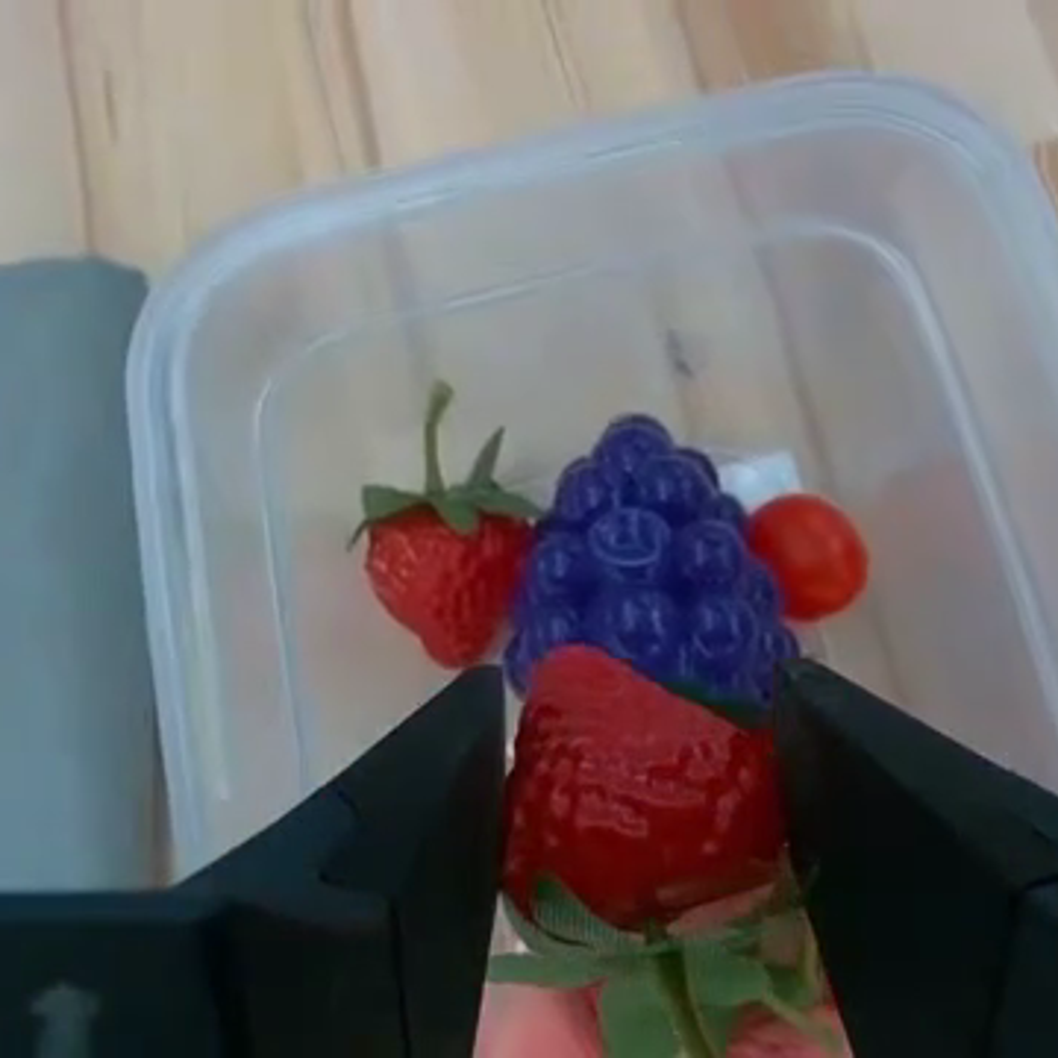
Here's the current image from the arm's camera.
### Do you know how wide the dark purple berry located at (633, 533) is?
0.5 inches.

### Range to the red strawberry located at (639, 789)?
Options: 3.6 inches | 2.3 inches | 1.5 inches | 5.7 inches
3.6 inches

### Depth reading at the dark purple berry located at (633, 533)?
Options: 3.0 inches | 6.0 inches
6.0 inches

